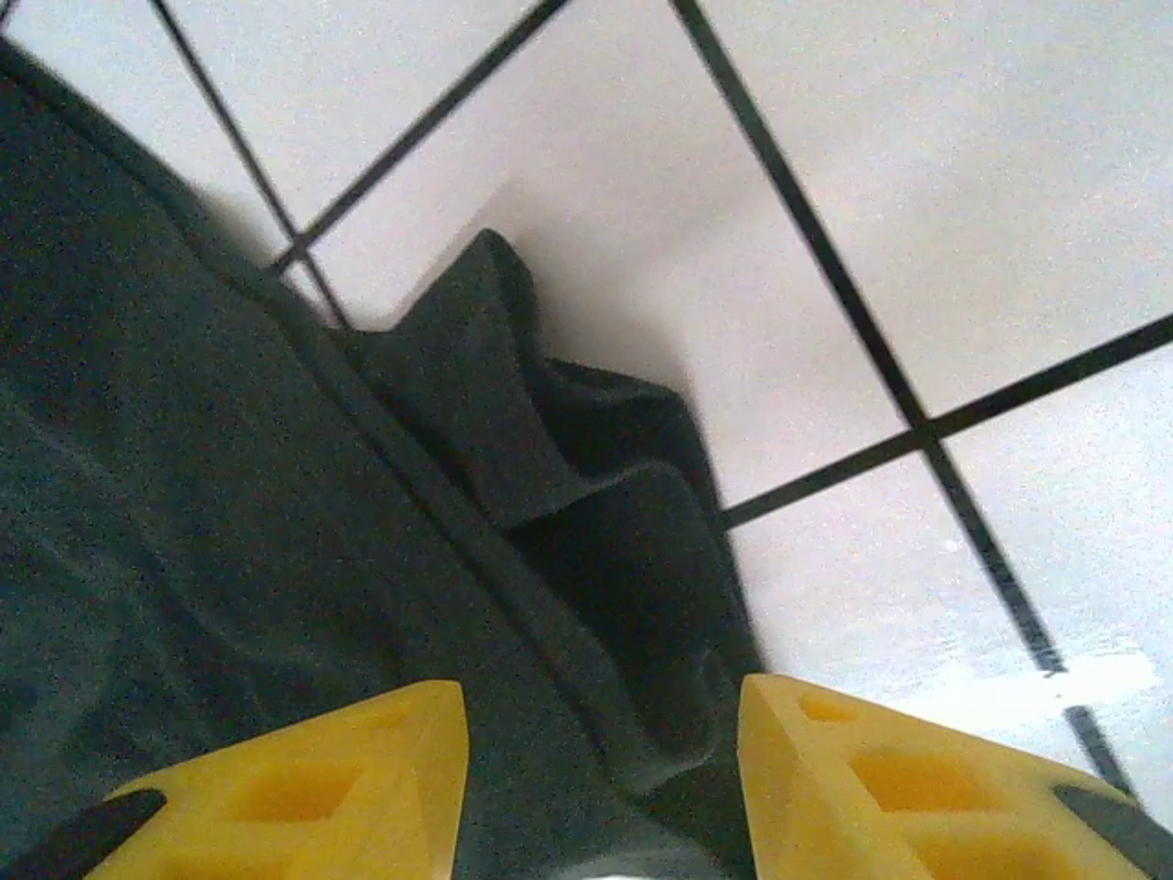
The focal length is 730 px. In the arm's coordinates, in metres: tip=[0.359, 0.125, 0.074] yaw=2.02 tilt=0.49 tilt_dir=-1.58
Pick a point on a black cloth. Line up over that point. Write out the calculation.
Black cloth: pixel (275, 517)
Where the gripper would land: (719, 562)
Offset right in the picture ~ -0.110 m
Offset up in the picture ~ -0.003 m
Picture right, in the arm's axes = (cos(yaw), sin(yaw)) = (cos(2.02), sin(2.02)) = (-0.434, 0.901)
Picture up, in the arm's axes = (-sin(yaw), cos(yaw)) = (-0.901, -0.434)
Move = offset right * picture right + offset up * picture up = -0.110 * (-0.434, 0.901) + (-0.003) * (-0.901, -0.434) = (0.050, -0.098) m
Goal = tip + move = (0.359, 0.125) + (0.050, -0.098) = (0.409, 0.027) m
Distance to move = sqrt(0.050**2 + (-0.098)**2) = 0.110 m
Lined up to begin with (within 0.02 m)? 0.110 >= 0.02, so no
